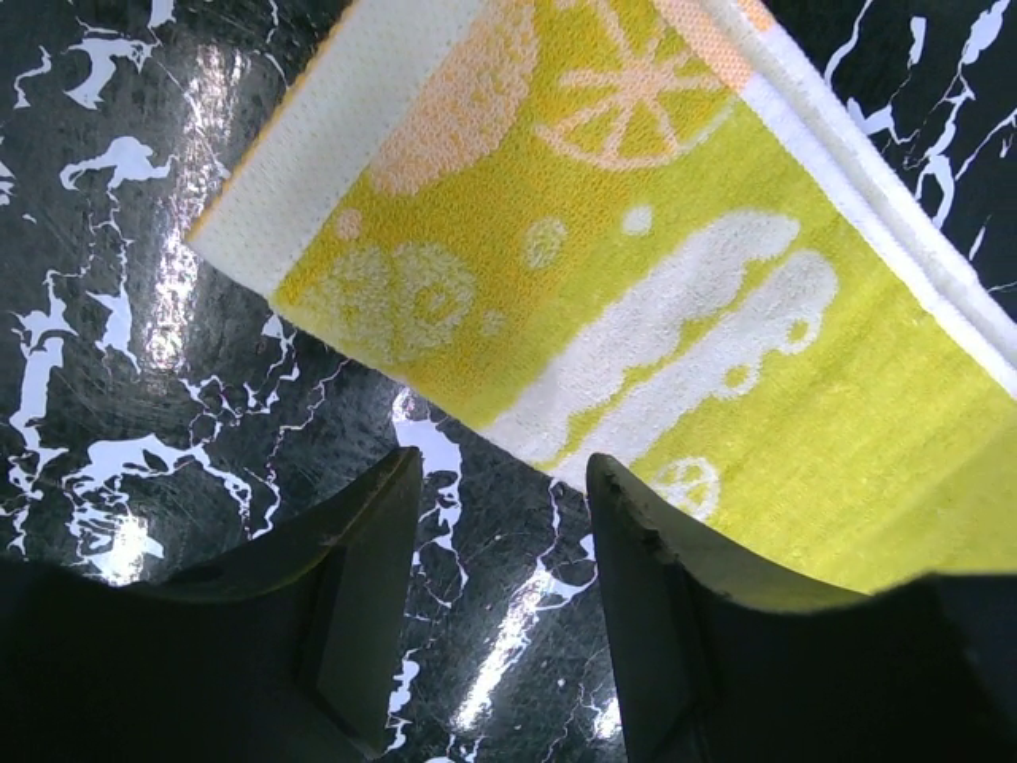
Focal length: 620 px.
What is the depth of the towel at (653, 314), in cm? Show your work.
Actual size ≈ 13.0 cm
Endpoints: (556, 478), (806, 59)
Apparent size = √((806 − 556)² + (478 − 59)²) = 488 px
Depth = focal length × actual size / apparent size = 620 × 13.0 / 488 = 16.5 cm
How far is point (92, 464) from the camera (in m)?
0.166
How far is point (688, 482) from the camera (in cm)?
20.2
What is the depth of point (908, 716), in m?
0.038
